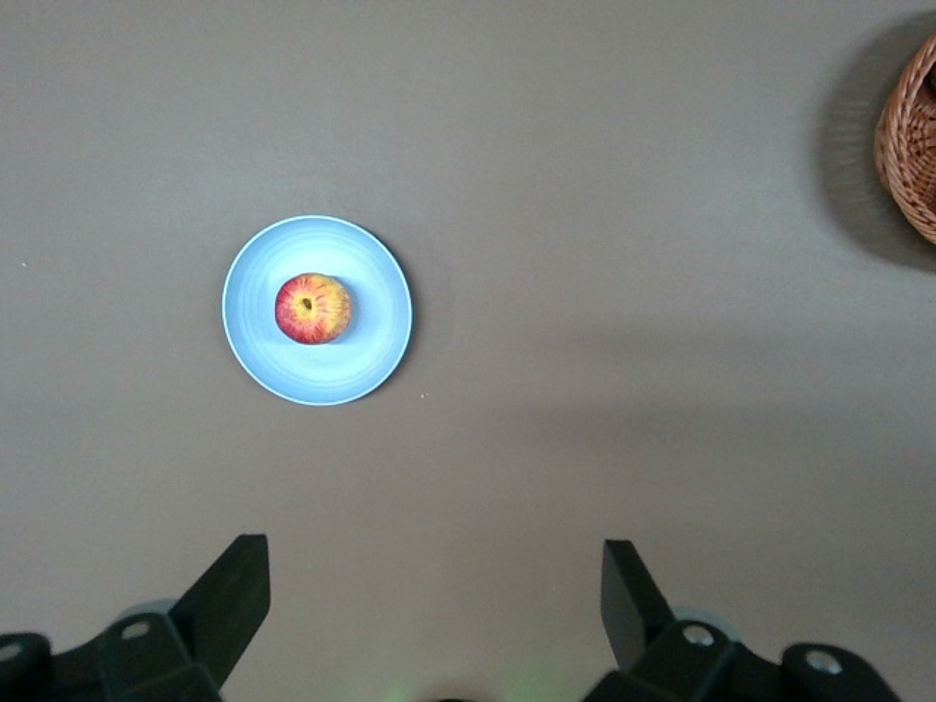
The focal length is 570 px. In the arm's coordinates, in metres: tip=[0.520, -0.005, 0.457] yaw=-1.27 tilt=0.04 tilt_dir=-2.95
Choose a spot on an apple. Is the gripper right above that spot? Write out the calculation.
Apple: at (313, 303)
Where the gripper would land: (465, 358)
Error right in the image ≈ -0.146 m
Error up in the image ≈ 0.066 m
Image right, in the arm's axes = (cos(yaw), sin(yaw)) = (cos(-1.27), sin(-1.27)) = (0.296, -0.955)
Image up, in the arm's axes = (-sin(yaw), cos(yaw)) = (0.955, 0.296)
Move = error right × image right + error up × image up = -0.146 × (0.296, -0.955) + 0.066 × (0.955, 0.296) = (0.020, 0.159) m
Target = tip + move = (0.520, -0.005) + (0.020, 0.159) = (0.540, 0.154) m
Length of the move = √(0.020² + 0.159²) = 0.160 m
Lined up (within 0.02 m)? 0.160 ≥ 0.02, so no
